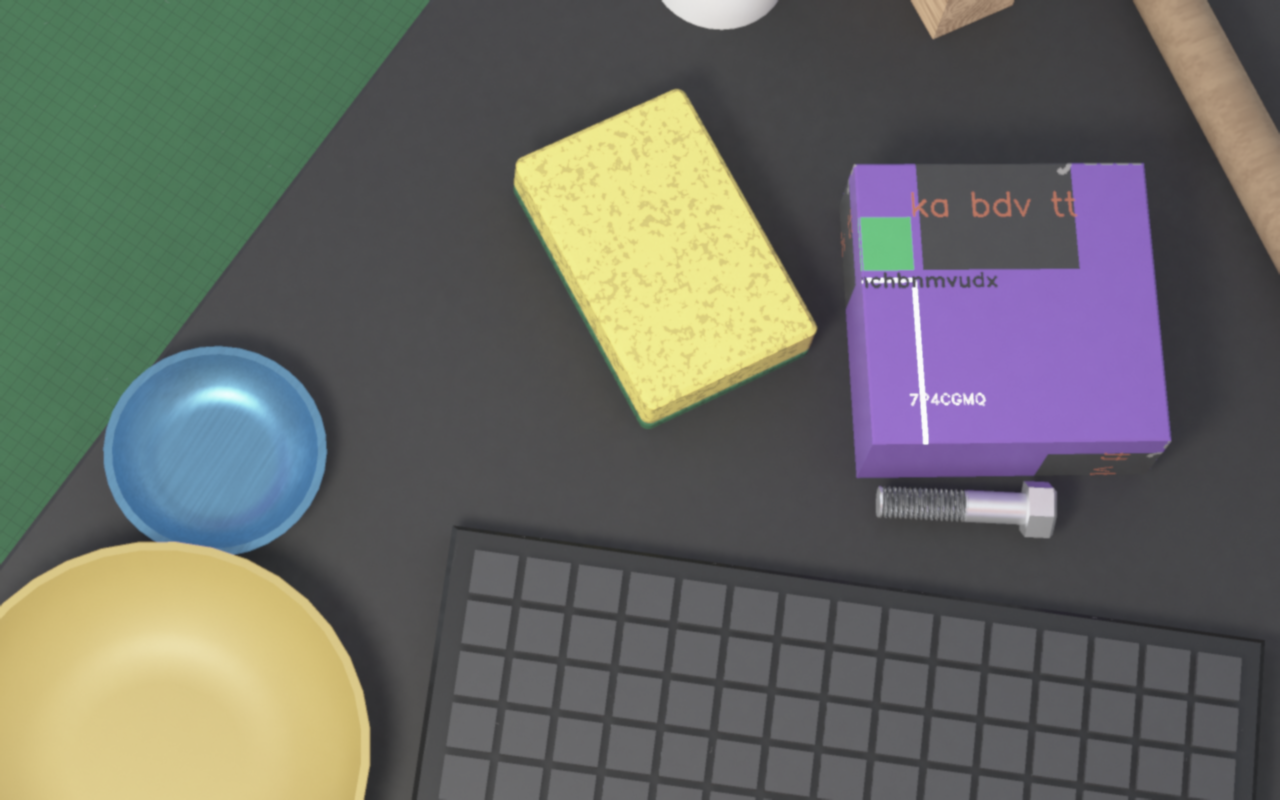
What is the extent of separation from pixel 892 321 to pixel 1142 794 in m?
0.19

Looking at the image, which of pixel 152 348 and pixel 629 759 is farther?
pixel 152 348

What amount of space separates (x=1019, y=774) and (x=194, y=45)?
1.10m

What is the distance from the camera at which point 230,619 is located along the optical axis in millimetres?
1114

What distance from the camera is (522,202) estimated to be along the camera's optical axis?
3.889 feet

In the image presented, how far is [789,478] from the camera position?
45.79 inches

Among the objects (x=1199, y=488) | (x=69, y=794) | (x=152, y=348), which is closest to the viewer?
(x=69, y=794)

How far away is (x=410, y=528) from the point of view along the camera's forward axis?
45.08 inches

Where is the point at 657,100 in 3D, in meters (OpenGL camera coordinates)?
(0.007, 0.113, -1.180)

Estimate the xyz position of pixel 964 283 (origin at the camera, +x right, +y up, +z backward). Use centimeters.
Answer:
(12.0, 4.3, -114.9)

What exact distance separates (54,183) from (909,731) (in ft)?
3.44

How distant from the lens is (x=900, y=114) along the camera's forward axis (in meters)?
1.22

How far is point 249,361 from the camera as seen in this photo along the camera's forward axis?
114.3cm

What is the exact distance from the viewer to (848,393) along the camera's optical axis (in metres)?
1.18

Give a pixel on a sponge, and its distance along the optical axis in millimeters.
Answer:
(663, 258), 1159 millimeters

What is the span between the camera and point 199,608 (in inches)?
43.88

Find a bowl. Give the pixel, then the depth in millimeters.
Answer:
(215, 450), 1145 millimeters

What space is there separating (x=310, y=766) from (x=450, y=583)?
0.272ft

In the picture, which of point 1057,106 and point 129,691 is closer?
point 129,691
